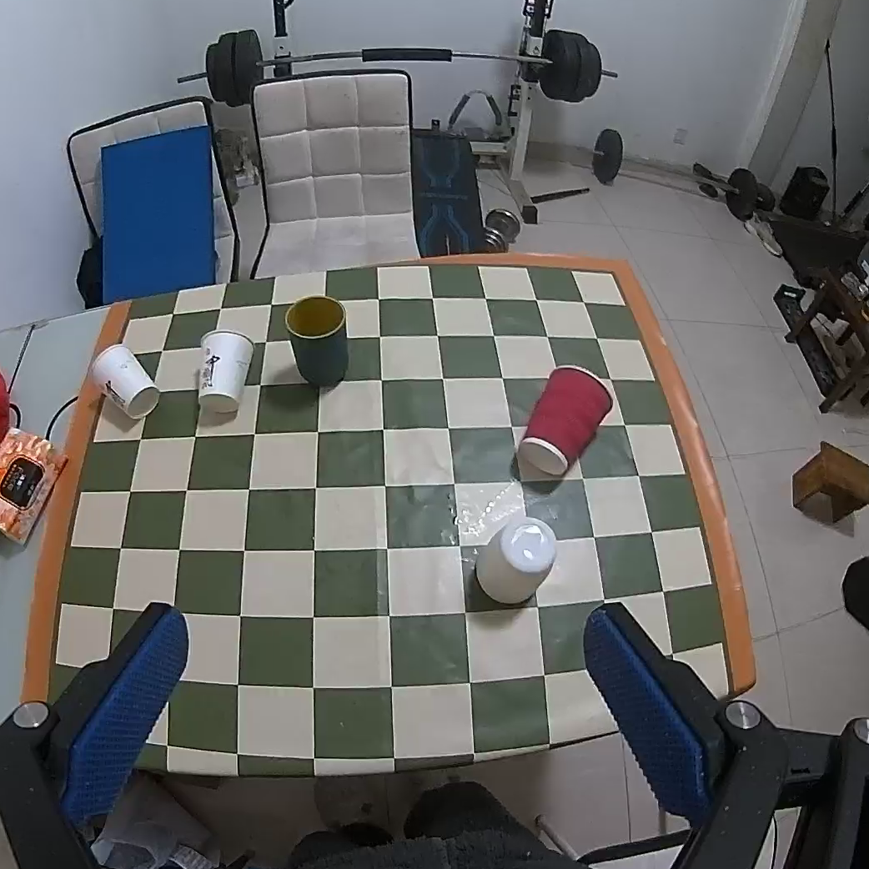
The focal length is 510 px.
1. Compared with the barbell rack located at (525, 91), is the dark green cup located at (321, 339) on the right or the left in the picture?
Left
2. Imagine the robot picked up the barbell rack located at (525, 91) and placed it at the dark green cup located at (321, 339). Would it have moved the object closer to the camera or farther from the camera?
Closer
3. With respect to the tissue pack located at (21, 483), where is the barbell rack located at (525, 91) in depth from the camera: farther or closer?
Farther
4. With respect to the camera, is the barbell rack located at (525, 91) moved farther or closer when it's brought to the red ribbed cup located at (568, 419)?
Closer
